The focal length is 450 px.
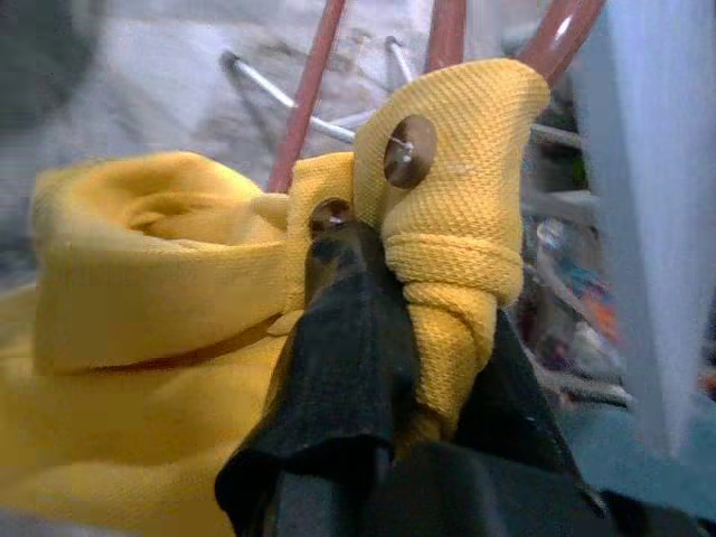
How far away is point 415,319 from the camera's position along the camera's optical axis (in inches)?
2.36

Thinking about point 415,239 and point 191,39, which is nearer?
point 415,239

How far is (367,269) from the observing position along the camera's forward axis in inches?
2.59

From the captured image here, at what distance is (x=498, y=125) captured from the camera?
2.65 inches

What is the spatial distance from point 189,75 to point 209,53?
6.8 centimetres

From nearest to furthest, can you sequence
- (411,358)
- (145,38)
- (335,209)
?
1. (411,358)
2. (335,209)
3. (145,38)

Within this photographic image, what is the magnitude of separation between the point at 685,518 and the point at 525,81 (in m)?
0.072

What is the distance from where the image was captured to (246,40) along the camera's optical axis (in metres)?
0.932

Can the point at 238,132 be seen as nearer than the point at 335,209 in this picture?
No

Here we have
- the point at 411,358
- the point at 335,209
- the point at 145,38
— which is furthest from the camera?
the point at 145,38

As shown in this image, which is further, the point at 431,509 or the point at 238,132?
the point at 238,132

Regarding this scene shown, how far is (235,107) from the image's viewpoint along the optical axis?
91.8 centimetres

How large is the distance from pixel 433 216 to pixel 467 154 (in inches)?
0.45

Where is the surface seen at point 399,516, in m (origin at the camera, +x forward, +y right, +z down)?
(0.060, 0.006, 0.034)

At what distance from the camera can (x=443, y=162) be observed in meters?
0.068

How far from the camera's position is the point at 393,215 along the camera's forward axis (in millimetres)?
72

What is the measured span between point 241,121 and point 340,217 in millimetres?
898

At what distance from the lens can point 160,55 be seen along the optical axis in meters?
0.842

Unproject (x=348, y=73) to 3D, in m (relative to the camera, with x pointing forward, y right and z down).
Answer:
(1.077, -0.013, -0.450)

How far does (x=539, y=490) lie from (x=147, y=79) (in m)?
0.945

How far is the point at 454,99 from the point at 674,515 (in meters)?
0.071

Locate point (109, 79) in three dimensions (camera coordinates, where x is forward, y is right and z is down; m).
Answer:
(0.819, -0.444, -0.330)

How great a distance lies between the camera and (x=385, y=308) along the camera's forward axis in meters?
0.058
